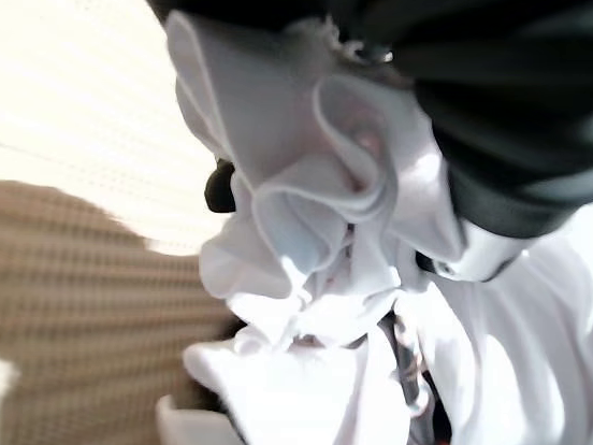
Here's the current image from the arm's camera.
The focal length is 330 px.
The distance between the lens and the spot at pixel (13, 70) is 17.2 cm.
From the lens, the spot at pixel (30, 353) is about 15.9 cm away.
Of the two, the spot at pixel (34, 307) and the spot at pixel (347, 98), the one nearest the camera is the spot at pixel (347, 98).
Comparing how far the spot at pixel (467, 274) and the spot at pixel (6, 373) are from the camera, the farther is the spot at pixel (6, 373).
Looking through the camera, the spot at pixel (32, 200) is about 17.0 cm away.
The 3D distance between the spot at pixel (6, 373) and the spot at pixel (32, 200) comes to 8.2 cm.
